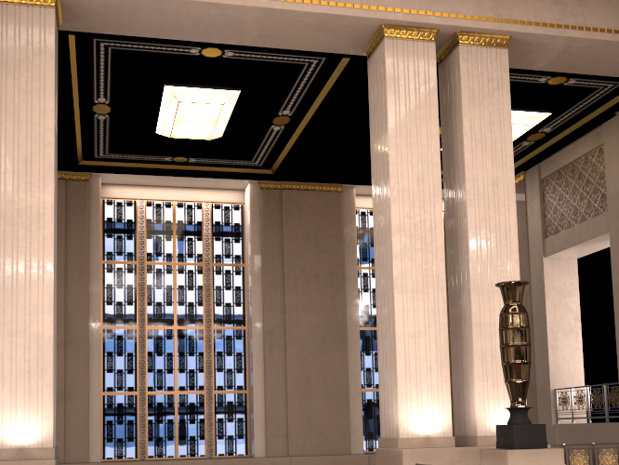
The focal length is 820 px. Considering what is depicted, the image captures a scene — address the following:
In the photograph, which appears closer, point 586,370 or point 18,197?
point 18,197

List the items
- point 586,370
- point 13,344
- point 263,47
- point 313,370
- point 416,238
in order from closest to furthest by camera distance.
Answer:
1. point 13,344
2. point 416,238
3. point 263,47
4. point 313,370
5. point 586,370

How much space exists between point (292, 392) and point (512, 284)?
8.14 m

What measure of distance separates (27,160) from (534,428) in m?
6.38

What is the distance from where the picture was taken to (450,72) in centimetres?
1147

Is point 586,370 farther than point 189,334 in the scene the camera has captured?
Yes

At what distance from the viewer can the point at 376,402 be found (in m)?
17.4

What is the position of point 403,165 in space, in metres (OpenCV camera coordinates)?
(1.19, -0.83, 10.62)

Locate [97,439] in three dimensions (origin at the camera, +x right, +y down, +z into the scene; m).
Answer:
(-4.08, 3.94, 15.24)

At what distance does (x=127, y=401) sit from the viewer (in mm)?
16107

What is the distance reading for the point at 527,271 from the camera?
55.0ft

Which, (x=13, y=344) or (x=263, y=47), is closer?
(x=13, y=344)

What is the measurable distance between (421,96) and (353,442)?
8.21m

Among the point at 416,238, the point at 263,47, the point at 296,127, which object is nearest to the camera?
the point at 416,238

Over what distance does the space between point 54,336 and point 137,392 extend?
728 cm

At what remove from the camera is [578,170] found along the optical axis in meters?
15.4

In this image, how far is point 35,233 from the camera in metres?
9.27

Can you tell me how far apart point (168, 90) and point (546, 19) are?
218 inches

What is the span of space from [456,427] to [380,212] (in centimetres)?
299

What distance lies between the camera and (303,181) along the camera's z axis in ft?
57.0

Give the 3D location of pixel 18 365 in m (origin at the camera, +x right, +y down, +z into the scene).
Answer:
(-3.22, 1.46, 8.87)

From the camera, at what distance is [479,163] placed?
429 inches

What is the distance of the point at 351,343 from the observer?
17.0m
